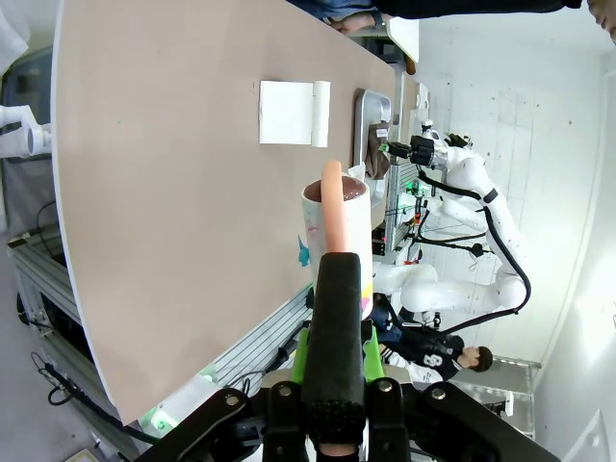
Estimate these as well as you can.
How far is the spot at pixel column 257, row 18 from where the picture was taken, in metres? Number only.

0.475

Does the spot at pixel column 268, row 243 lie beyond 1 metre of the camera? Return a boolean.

false

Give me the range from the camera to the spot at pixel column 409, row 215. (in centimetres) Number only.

237.9

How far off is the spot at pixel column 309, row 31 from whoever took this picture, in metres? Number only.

0.618

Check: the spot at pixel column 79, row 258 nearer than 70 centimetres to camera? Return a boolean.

true

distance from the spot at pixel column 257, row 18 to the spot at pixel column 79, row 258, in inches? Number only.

17.0

